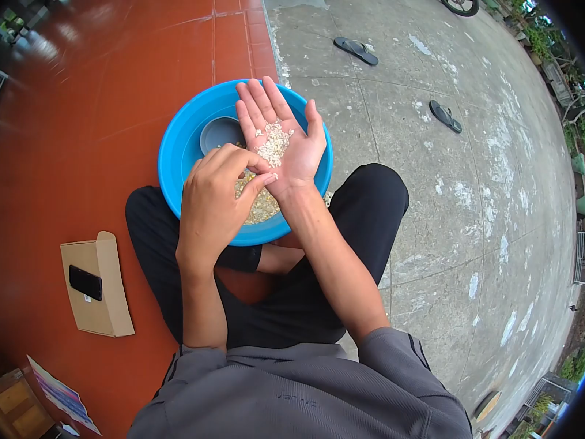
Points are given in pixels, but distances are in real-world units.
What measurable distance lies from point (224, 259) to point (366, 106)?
91.8 centimetres

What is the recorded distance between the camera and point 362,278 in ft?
1.079

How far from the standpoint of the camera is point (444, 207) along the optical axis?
0.970 m

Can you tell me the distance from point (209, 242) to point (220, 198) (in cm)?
5.5

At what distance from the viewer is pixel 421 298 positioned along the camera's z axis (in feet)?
3.101

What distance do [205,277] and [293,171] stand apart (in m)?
0.177

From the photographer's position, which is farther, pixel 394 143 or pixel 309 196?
pixel 394 143

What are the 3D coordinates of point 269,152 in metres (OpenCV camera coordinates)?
(-0.031, -0.094, 0.303)

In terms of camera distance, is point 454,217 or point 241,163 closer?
point 241,163

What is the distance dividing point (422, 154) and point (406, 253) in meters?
0.500

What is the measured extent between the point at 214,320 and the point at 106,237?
46.1cm

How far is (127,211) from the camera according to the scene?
16.57 inches

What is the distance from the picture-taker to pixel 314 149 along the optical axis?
282 millimetres

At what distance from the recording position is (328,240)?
31.5cm

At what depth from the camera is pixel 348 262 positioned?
32.5cm

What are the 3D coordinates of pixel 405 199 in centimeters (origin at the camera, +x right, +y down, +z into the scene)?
(21.3, -3.8, 38.3)

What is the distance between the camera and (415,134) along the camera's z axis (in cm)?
95.5

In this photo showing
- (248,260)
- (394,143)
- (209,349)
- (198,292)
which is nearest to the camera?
(198,292)

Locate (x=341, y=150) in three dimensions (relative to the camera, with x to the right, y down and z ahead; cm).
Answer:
(21.3, -29.3, 91.1)

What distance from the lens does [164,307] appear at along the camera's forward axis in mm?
436

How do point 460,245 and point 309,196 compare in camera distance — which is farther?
point 460,245

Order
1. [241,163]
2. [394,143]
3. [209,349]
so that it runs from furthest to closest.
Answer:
[394,143] > [209,349] > [241,163]

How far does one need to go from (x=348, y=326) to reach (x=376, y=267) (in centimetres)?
11.5
